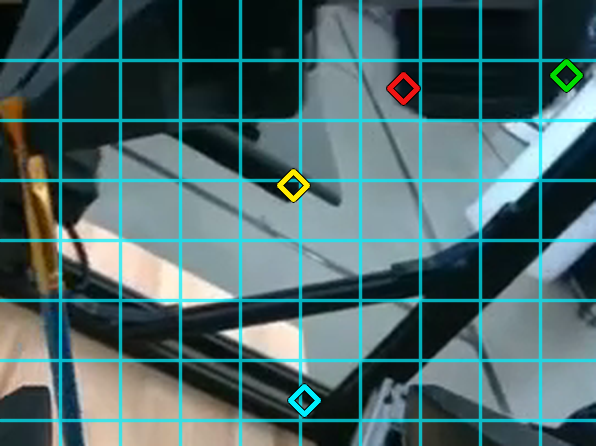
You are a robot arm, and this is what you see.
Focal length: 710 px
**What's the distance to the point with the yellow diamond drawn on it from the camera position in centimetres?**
~108.8 centimeters.

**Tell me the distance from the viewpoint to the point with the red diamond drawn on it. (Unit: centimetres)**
~19.1 centimeters.

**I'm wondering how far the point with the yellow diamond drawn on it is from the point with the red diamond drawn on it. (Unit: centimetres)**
~89.8 centimeters.

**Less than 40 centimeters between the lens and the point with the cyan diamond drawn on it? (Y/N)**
N.

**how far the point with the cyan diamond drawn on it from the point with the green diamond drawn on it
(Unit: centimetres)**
~59.4 centimeters.

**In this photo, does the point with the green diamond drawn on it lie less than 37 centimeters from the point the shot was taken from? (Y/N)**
Y.

